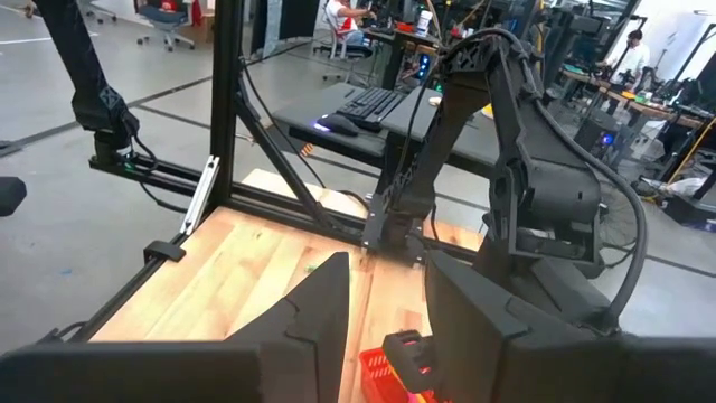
- As seen by the hand camera, should the hand move up or down to line up on the red basket at (382, 386)?
A) up
B) down
- B
- Is the gripper going to be short of the red basket at (382, 386) even after moving 20 centimetres in the direction it points?
A) No
B) Yes
- B
